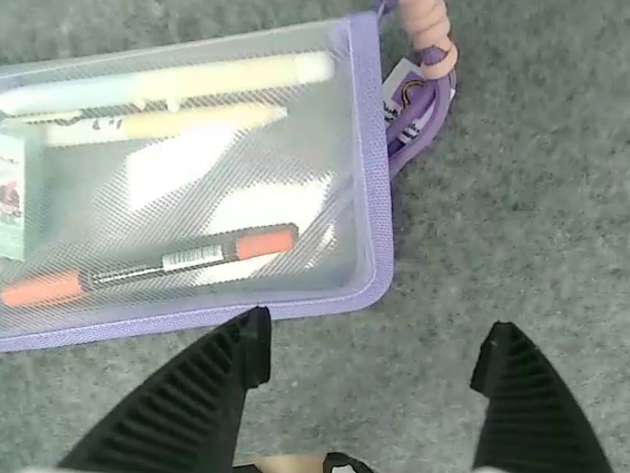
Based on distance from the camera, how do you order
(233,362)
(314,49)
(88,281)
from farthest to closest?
(88,281) → (314,49) → (233,362)

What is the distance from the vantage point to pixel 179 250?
243 mm

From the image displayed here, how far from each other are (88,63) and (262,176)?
8.9cm

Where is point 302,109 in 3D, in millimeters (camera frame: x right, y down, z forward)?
(-6, -56, 224)

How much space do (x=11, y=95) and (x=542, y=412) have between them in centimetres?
24.2

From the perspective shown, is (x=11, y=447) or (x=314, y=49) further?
(x=11, y=447)

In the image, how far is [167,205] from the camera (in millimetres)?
236

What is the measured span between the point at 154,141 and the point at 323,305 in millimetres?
109

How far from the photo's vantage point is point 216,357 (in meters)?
0.109

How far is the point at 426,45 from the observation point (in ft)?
0.642

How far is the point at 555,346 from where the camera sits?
9.88 inches

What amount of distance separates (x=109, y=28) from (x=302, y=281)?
0.141m

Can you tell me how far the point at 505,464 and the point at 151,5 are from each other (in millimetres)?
217

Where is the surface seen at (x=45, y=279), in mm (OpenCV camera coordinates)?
(-131, 21, 244)

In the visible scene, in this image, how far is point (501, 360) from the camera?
104mm

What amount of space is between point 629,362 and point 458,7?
0.192m

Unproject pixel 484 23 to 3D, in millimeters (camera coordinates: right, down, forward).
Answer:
(72, -90, 216)

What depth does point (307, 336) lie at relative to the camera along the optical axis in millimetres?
252

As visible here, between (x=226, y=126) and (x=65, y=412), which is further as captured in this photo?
(x=65, y=412)

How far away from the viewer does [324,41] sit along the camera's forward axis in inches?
8.51

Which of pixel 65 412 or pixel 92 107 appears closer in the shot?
pixel 92 107

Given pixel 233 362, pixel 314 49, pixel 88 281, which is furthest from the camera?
pixel 88 281

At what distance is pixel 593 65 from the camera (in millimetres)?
219
